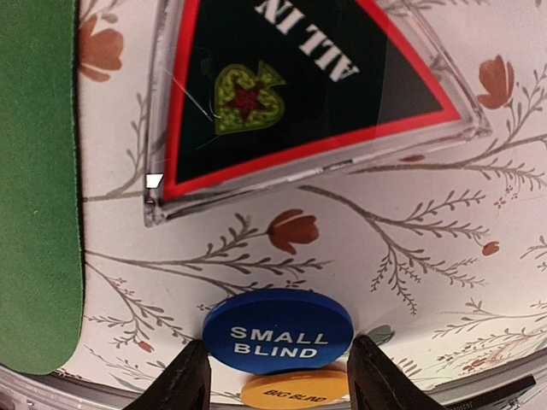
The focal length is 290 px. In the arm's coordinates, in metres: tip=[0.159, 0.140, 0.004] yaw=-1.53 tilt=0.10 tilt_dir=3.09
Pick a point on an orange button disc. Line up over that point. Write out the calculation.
Orange button disc: at (316, 388)
Where the gripper would land: (279, 352)
Gap right in the picture ≈ 0.015 m
Gap up in the picture ≈ -0.025 m
Picture right, in the arm's axes = (cos(yaw), sin(yaw)) = (cos(-1.53), sin(-1.53)) = (0.041, -0.999)
Picture up, in the arm's axes = (-sin(yaw), cos(yaw)) = (0.999, 0.041)
Move = gap right × picture right + gap up × picture up = 0.015 × (0.041, -0.999) + (-0.025) × (0.999, 0.041) = (-0.024, -0.016) m
New position = tip + move = (0.159, 0.140) + (-0.024, -0.016) = (0.135, 0.124) m
Length of the move = √((-0.024)² + (-0.016)²) = 0.029 m
Already lined up (within 0.02 m)? 0.029 ≥ 0.02, so no
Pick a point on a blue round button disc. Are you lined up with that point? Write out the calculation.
Blue round button disc: at (270, 330)
Where the gripper would land: (279, 352)
Gap right in the picture ≈ -0.002 m
Gap up in the picture ≈ 0.019 m
Picture right, in the arm's axes = (cos(yaw), sin(yaw)) = (cos(-1.53), sin(-1.53)) = (0.041, -0.999)
Picture up, in the arm's axes = (-sin(yaw), cos(yaw)) = (0.999, 0.041)
Move = gap right × picture right + gap up × picture up = -0.002 × (0.041, -0.999) + 0.019 × (0.999, 0.041) = (0.019, 0.003) m
New position = tip + move = (0.159, 0.140) + (0.019, 0.003) = (0.178, 0.143) m
Length of the move = √(0.019² + 0.003²) = 0.019 m
Lined up (within 0.02 m)? 0.019 < 0.02, so yes
